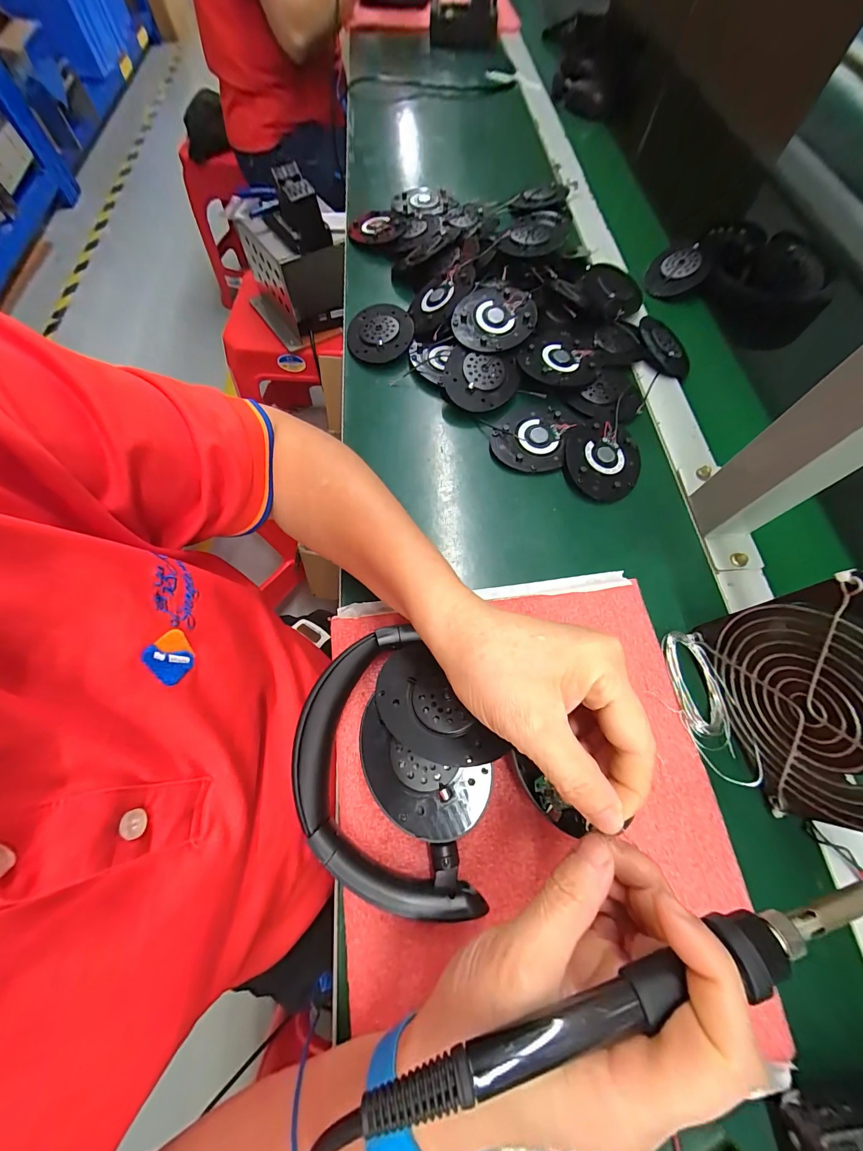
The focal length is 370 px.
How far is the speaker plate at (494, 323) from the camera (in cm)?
36.0
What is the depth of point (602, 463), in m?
0.324
